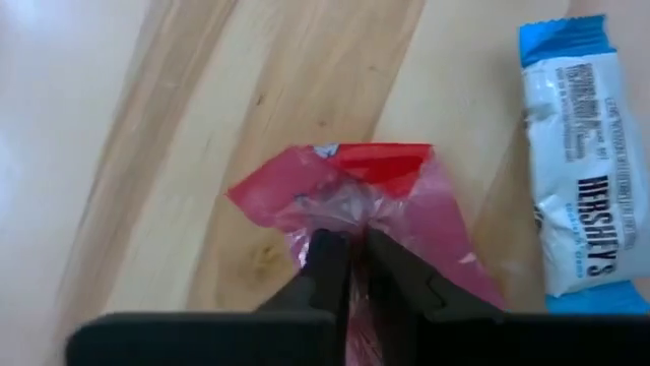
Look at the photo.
Does the red packet located at column 354, row 193 fall at a range of less than 6cm from the camera? Reply YES or NO. NO.
The point at column 218, row 280 or the blue-and-white bar located at column 579, row 183, farther from camera? The point at column 218, row 280.
Estimate the camera's range to the point at column 325, row 251. A rough figure will do. Approx. 9cm.
Need depth of the point at column 412, row 66 from the camera. A rough figure will do. Approx. 11cm.
Estimate, in the real 3D scene, the distance from the blue-and-white bar located at column 579, row 183 to the red packet located at column 354, row 193. A rough figure will do. Approx. 7cm.
Straight-line distance, the point at column 602, row 268 to the point at column 104, row 33? A rough figure will do. Approx. 18cm.
How far into the scene is the point at column 511, row 93, counting from the camera? A rough figure will do. Approx. 11cm.
Based on this photo, what's the distance between the point at column 325, row 251 and the point at column 412, row 66? A rough figure will do. Approx. 7cm.
